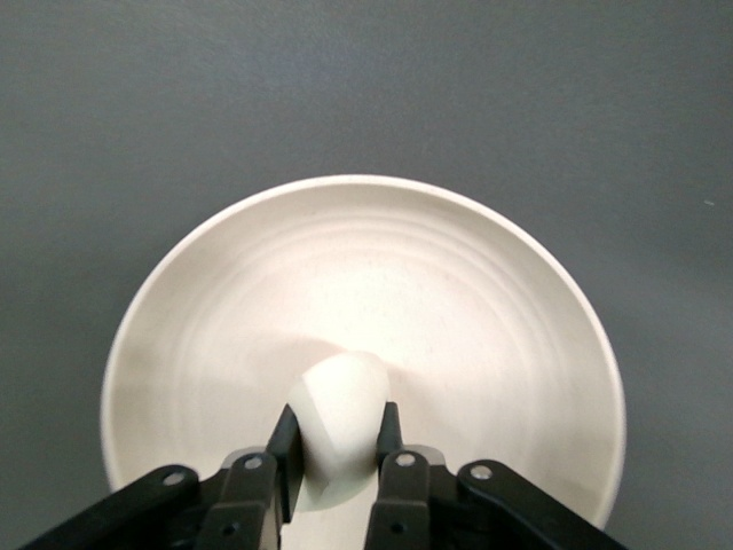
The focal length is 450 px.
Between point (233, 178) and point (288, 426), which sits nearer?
point (288, 426)

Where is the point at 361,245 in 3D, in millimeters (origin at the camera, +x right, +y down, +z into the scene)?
(-4, -14, 181)

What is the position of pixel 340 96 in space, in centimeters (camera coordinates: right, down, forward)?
(-1.2, -7.2, 17.5)

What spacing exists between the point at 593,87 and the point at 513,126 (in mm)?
34

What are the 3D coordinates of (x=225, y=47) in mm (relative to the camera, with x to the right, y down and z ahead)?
(-57, -91, 173)

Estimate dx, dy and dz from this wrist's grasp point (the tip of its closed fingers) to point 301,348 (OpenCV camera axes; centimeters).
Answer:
(-1.9, -3.3, 2.6)

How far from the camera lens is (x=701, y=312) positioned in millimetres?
187

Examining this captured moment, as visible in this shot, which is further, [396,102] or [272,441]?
[396,102]

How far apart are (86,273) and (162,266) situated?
4.8cm

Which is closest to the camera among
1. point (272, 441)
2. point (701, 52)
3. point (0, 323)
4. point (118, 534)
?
point (118, 534)

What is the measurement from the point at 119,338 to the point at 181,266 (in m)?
0.036

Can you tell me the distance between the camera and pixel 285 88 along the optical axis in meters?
0.175

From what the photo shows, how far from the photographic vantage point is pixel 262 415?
7.62 inches

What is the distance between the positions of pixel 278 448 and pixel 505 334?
10.1cm

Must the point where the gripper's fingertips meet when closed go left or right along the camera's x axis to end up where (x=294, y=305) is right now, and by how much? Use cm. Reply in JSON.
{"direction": "left", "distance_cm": 2.1}

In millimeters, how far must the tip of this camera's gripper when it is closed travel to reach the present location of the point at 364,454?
31

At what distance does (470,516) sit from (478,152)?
0.131 m

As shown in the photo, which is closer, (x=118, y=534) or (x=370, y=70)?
(x=118, y=534)

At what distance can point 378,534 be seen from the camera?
85mm

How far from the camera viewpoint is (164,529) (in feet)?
0.337

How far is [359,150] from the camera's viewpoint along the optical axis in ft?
0.584

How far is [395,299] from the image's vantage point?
0.186 metres

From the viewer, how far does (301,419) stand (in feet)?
0.469

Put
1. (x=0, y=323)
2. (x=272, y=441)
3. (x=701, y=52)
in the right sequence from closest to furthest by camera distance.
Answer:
(x=272, y=441)
(x=701, y=52)
(x=0, y=323)

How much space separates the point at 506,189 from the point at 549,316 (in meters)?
0.054

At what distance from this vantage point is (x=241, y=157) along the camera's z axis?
0.587 feet

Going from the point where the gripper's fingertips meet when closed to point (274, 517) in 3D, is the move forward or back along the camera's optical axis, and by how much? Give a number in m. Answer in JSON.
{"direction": "back", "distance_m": 0.060}
